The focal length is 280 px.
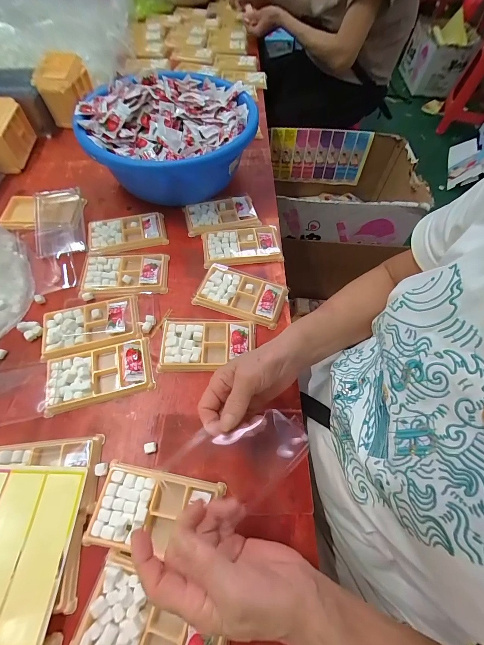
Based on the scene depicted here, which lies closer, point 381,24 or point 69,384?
point 69,384

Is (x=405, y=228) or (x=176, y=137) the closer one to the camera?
(x=176, y=137)

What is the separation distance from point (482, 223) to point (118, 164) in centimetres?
47.1

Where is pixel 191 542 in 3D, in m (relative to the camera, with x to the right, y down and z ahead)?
(-0.037, 0.163, 0.206)

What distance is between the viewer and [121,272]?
460 mm

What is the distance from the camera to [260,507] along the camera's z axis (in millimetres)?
320

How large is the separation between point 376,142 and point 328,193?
8.46 inches

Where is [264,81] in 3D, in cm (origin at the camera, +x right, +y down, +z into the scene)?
(6.6, -69.8, 80.5)

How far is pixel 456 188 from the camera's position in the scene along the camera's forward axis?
64.58 inches

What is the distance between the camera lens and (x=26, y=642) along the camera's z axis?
0.813ft

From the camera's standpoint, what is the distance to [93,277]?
0.454 metres

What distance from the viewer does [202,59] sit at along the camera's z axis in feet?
2.862

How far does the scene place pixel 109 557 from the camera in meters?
0.284

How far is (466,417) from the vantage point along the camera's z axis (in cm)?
18.3

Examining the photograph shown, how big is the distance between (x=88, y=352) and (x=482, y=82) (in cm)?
275.8

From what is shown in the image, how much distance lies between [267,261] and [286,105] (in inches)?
34.94

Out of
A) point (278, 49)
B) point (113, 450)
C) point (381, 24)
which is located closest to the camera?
point (113, 450)

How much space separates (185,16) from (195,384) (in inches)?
53.22

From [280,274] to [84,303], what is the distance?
319mm

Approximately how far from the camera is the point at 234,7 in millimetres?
966

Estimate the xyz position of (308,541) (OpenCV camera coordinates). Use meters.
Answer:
(0.071, 0.235, 0.299)

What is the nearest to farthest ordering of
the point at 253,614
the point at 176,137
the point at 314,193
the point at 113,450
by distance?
the point at 253,614
the point at 113,450
the point at 176,137
the point at 314,193

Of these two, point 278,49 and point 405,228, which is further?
point 278,49
